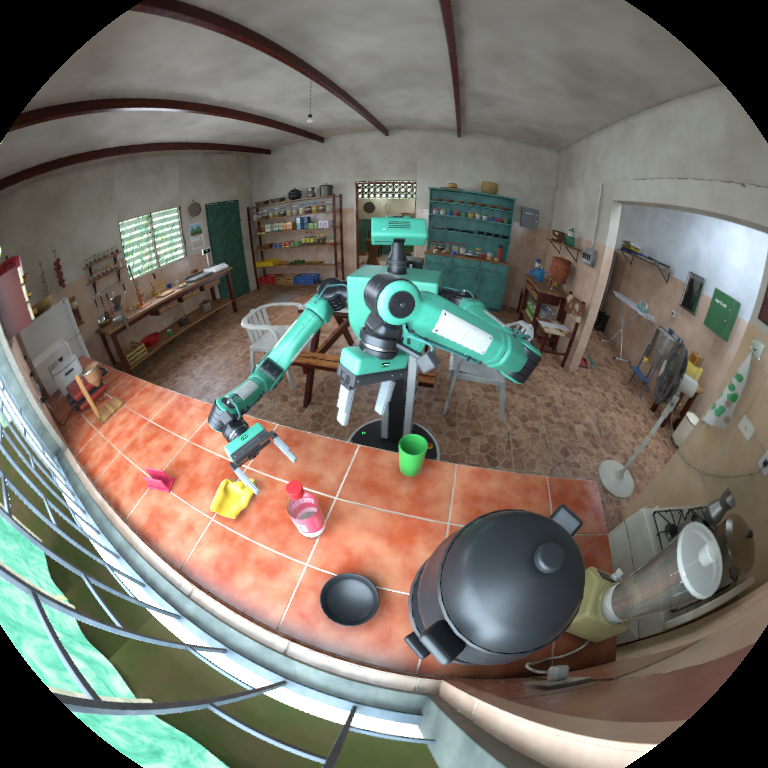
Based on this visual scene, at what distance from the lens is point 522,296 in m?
4.088

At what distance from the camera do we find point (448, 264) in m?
3.994

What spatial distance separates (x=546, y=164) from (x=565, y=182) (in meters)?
0.533

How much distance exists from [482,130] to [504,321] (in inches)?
124.51

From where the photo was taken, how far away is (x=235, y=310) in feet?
13.793

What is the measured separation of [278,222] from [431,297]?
552.5 centimetres

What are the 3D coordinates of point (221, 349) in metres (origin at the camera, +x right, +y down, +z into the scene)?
(-2.152, -0.457, 3.161)

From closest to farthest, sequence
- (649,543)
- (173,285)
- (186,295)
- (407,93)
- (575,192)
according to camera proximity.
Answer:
(649,543) → (407,93) → (575,192) → (186,295) → (173,285)

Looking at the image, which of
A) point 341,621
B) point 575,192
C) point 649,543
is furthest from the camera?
point 575,192

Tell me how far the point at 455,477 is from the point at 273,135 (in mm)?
5205

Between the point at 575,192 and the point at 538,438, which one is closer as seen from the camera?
the point at 538,438

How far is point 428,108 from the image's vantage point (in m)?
2.158

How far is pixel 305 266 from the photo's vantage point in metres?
5.102

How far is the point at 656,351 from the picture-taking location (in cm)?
211.1

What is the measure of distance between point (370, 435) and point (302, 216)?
4770 mm

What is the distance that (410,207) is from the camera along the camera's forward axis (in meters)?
7.198

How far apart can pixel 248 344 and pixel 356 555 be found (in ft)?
10.902

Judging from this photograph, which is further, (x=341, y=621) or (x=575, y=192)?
(x=575, y=192)

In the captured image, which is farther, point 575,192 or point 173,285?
point 173,285

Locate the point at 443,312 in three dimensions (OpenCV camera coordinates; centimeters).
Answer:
(9.1, -10.9, 39.9)

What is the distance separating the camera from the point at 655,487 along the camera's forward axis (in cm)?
104.2

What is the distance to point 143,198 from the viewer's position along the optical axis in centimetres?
216.1

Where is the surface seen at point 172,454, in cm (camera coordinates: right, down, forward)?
(-74.2, 24.7, 73.6)
